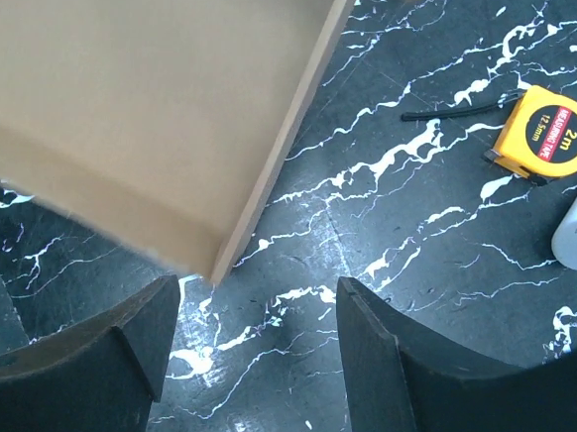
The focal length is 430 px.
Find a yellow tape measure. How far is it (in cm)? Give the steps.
Location: (546, 144)
Opposite edges: (527, 178), (567, 98)
Apparent span = sqrt((567 - 527)^2 + (178 - 98)^2) = 89 px
Actual span ≈ 5.9 cm
Depth = focal length * actual span / apparent span = 430 * 5.9 / 89 = 28.5 cm
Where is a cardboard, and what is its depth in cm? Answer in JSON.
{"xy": [123, 99], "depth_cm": 24.8}
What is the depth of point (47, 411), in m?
0.063
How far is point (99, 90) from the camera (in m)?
0.250
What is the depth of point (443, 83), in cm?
31.1
